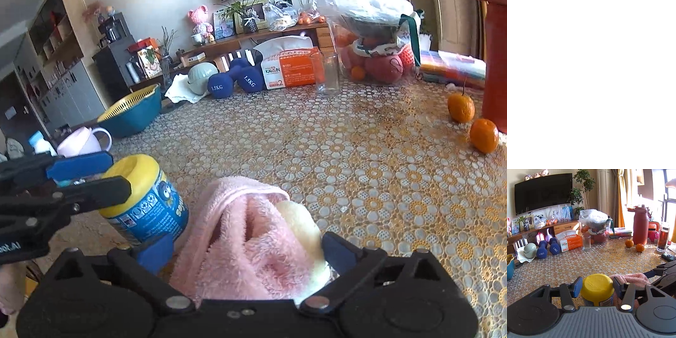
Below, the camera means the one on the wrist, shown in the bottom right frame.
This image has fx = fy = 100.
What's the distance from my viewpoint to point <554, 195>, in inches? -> 59
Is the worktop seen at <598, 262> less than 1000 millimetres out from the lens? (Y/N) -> Y
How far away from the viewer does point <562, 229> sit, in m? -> 1.60
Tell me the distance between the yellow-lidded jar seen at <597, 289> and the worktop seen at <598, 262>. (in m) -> 0.29
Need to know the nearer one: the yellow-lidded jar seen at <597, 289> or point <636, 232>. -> yellow-lidded jar seen at <597, 289>
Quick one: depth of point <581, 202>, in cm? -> 169
